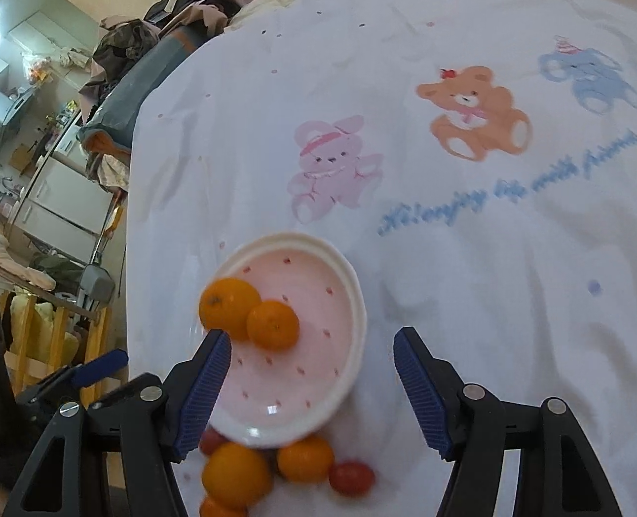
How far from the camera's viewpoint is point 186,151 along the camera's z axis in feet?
1.508

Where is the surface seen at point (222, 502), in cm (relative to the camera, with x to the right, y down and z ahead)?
(-8.0, 20.8, 18.6)

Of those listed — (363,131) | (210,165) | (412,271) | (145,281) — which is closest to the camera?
(412,271)

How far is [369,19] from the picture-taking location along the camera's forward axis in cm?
40.2

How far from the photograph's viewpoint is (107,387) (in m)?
1.156

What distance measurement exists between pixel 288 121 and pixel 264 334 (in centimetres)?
28.8

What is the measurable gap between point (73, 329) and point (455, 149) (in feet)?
7.609

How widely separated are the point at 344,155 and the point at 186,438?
12.01 inches

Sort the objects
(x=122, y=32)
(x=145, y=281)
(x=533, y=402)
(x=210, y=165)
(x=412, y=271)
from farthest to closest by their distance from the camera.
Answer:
(x=122, y=32) → (x=210, y=165) → (x=145, y=281) → (x=412, y=271) → (x=533, y=402)

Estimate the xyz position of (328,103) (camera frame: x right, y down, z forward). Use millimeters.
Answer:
(14, -206, 367)

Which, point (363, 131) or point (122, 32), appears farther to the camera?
point (122, 32)

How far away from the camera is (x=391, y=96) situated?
0.312 m

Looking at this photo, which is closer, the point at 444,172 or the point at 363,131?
the point at 444,172

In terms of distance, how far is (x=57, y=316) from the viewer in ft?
3.820

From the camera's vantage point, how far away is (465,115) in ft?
0.823

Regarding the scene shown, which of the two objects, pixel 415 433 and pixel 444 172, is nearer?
pixel 415 433

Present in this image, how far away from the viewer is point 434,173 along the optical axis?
0.246 meters

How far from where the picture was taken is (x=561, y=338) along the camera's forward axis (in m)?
0.148

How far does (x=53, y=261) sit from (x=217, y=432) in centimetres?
232.7

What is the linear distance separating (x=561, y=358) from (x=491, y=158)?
6.77 inches

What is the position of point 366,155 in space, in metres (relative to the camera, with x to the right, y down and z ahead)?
(0.050, -0.107, 0.301)

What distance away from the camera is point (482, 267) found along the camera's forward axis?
19.8 centimetres

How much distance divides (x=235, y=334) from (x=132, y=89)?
1.790ft
